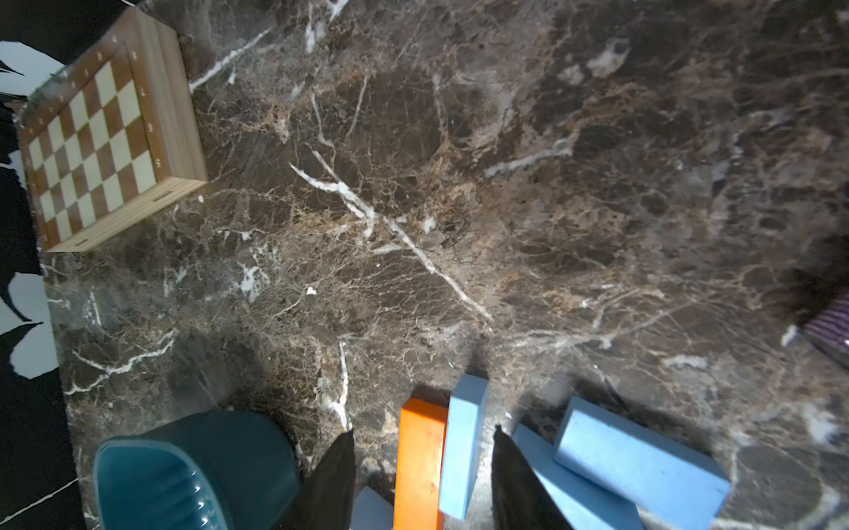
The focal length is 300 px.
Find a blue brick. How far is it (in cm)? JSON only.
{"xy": [464, 436], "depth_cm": 14.9}
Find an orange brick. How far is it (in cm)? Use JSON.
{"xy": [418, 463], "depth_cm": 17.6}
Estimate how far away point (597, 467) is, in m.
0.14
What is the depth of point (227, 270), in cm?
24.9
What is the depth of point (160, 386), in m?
0.31
